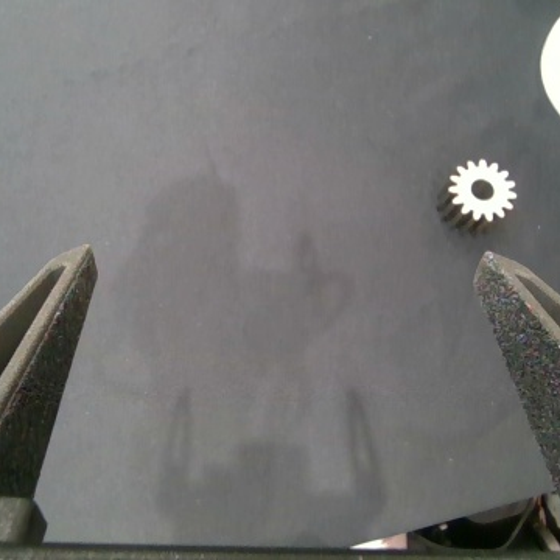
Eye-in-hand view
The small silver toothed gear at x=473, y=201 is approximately 4.0 centimeters in width.
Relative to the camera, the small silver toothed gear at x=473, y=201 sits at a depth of 31.6 centimeters.
